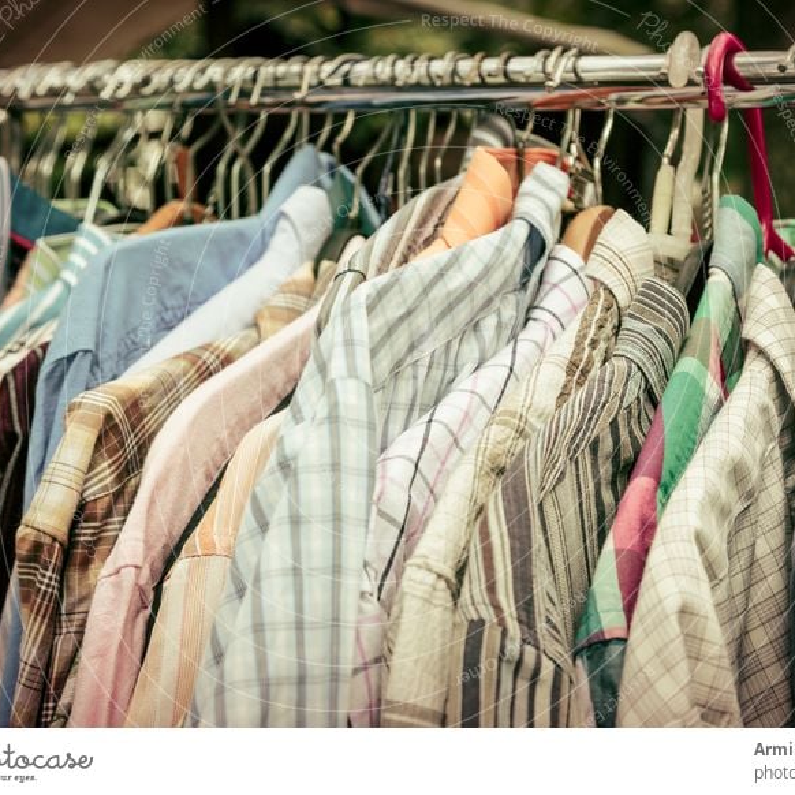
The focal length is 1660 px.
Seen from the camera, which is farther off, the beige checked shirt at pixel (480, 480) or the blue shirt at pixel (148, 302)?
blue shirt
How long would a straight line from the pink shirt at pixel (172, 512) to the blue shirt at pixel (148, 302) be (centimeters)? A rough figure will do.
22
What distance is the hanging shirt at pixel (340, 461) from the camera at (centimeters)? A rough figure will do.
114
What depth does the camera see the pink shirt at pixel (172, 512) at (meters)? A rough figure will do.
1.20
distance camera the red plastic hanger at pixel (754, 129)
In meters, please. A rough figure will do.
1.32
